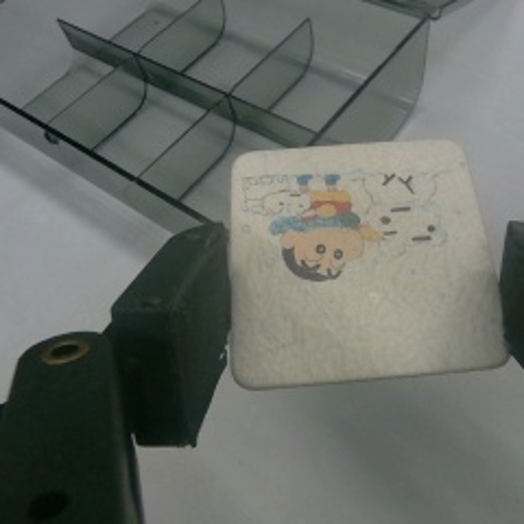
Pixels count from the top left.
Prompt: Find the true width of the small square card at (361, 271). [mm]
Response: 52 mm

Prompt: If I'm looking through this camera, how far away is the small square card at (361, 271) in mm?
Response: Its depth is about 95 mm.

